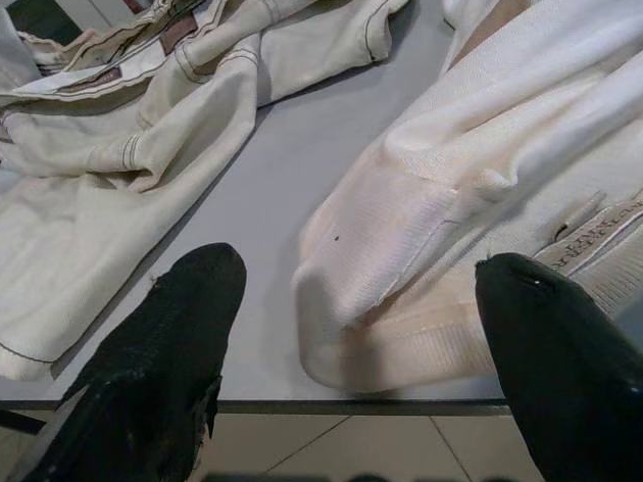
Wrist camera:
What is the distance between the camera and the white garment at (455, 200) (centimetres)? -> 11 cm.
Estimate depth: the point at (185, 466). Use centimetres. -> 7 cm.
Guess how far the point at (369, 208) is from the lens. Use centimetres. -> 14 cm.
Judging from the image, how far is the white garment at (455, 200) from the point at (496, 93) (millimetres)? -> 47 mm.
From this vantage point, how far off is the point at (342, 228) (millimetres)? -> 150 mm.
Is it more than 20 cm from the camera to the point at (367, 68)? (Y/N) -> Y.
